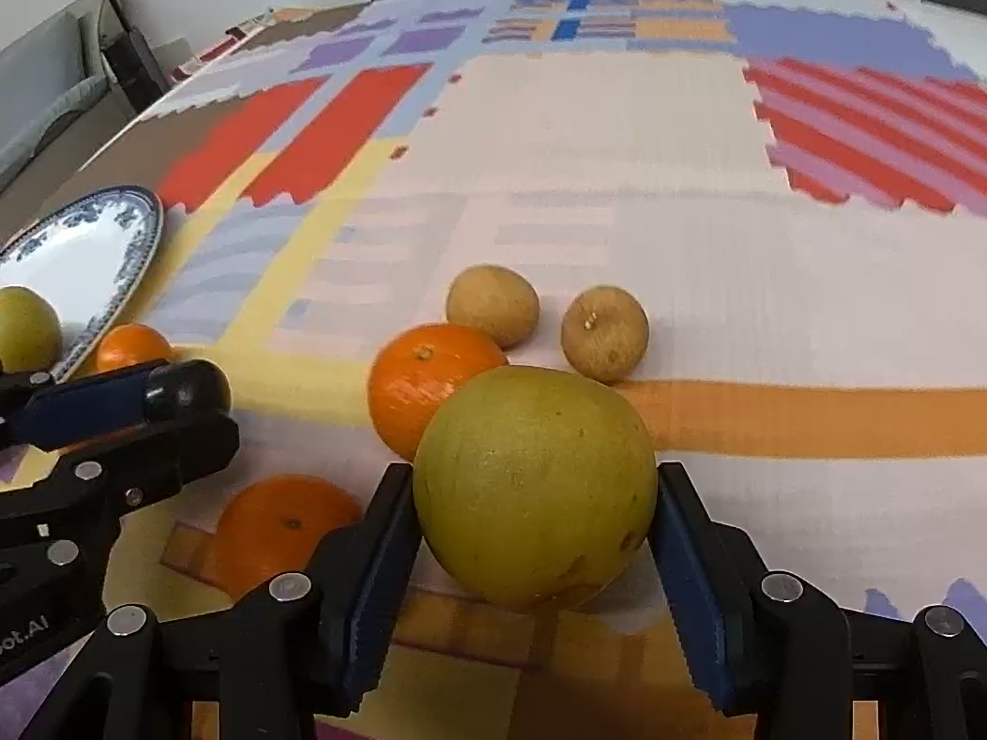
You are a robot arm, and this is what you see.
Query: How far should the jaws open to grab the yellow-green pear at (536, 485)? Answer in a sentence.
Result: It measures about 0.047 m.
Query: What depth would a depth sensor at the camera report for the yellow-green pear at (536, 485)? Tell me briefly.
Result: Close to 0.095 m.
